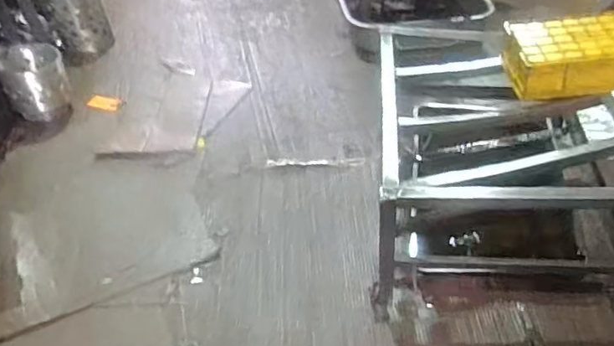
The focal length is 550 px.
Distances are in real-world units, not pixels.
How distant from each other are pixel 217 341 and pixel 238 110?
2.453 feet

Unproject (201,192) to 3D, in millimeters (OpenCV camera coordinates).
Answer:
(-244, 46, 1366)

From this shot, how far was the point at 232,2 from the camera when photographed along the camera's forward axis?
7.040 ft

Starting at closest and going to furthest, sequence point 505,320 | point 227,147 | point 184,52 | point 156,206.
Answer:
point 505,320
point 156,206
point 227,147
point 184,52

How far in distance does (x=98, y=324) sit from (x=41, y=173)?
510 mm

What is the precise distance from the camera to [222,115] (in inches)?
63.67

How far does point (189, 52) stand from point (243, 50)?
0.17 m

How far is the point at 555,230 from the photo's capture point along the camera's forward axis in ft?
4.45

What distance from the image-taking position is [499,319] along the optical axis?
102.9 cm

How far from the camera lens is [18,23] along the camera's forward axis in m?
1.71

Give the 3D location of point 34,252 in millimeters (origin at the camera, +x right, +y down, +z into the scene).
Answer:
(-563, 169, 1265)

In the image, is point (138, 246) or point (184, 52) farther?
point (184, 52)

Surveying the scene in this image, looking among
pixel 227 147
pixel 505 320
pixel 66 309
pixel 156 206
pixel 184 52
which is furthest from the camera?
pixel 184 52

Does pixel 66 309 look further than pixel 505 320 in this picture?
Yes

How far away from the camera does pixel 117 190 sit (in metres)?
1.40

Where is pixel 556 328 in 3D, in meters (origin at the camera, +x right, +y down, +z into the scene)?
(0.477, 0.298, 0.988)

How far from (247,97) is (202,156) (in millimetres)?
285

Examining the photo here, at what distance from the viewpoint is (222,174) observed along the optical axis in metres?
1.41

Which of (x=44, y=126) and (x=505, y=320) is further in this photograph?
(x=44, y=126)

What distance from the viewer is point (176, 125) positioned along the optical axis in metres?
1.61

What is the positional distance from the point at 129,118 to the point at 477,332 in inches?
44.39

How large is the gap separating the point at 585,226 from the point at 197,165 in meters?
0.94

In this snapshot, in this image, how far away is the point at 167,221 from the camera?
129.5 centimetres
